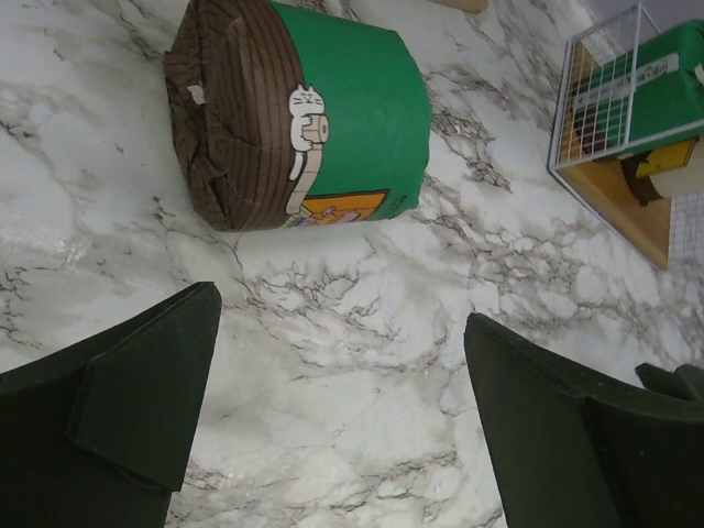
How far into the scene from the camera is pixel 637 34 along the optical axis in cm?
45.7

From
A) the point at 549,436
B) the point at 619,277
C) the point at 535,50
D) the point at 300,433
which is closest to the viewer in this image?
the point at 549,436

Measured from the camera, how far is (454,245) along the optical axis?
386 millimetres

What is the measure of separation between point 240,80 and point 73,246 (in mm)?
129

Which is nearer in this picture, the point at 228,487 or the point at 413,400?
the point at 228,487

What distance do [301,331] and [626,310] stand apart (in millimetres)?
478

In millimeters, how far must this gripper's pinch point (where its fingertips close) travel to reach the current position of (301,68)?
115

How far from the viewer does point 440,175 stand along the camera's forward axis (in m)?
0.384

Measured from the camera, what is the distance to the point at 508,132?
0.448 metres

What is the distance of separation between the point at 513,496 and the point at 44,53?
288mm

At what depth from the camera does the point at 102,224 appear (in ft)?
0.758

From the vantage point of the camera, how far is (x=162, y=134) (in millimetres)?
252

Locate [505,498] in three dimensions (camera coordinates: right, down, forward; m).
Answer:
(0.041, 0.062, 0.115)

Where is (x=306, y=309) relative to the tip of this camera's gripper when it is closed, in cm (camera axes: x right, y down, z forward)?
(-2.7, 0.9, 14.7)

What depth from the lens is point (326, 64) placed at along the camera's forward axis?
0.648 ft

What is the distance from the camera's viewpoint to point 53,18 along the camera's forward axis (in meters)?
0.226

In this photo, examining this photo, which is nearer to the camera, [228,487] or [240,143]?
[240,143]

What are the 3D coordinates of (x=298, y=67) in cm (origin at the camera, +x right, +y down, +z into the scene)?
(-2.5, -8.8, 18.7)

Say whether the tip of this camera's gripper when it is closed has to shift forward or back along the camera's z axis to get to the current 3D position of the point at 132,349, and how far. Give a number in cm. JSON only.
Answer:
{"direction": "back", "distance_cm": 5.4}

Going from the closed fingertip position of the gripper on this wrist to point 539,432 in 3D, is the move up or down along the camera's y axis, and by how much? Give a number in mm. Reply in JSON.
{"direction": "down", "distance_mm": 18}

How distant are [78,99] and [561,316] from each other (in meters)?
0.472

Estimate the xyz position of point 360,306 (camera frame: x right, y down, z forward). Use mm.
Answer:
(4, 28, 322)

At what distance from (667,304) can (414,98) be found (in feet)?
2.005

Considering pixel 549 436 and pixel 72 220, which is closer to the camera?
pixel 549 436

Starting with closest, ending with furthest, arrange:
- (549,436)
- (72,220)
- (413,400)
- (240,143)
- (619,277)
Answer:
(549,436)
(240,143)
(72,220)
(413,400)
(619,277)

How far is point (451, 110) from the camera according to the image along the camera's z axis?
1.313 ft

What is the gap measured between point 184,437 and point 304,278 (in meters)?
0.186
